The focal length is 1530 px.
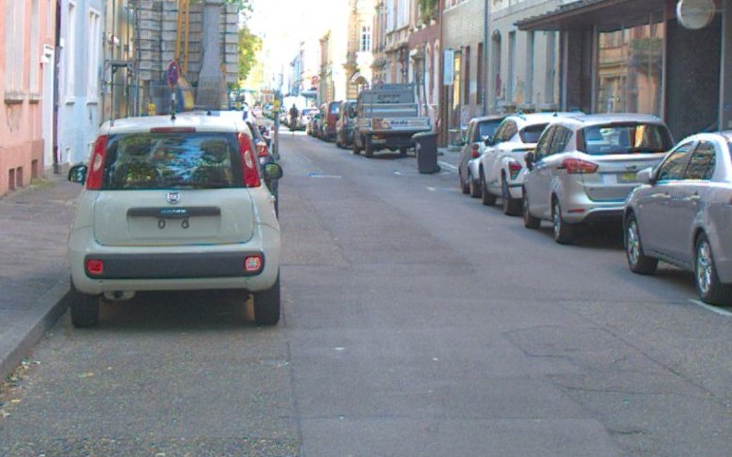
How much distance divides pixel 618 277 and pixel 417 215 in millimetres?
7994

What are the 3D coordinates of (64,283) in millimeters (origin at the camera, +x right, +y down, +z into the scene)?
(-2603, 463, 13150)

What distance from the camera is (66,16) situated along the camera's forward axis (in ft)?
109

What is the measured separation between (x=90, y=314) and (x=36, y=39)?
18539 millimetres

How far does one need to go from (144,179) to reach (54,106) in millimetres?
20596

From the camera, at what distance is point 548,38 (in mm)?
41053

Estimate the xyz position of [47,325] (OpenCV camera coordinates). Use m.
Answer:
(-2.31, 0.68, 11.08)

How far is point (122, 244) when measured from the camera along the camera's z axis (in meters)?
11.2

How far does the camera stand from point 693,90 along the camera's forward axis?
28.1 metres

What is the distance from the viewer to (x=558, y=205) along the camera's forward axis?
2045 cm

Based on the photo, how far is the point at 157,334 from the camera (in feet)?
36.6

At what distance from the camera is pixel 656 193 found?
52.6ft

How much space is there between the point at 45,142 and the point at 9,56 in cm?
496

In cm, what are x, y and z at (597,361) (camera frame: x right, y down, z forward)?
(150, 82, 1017)

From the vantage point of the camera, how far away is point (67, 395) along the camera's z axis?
8.77 metres

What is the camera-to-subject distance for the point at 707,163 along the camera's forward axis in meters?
14.8
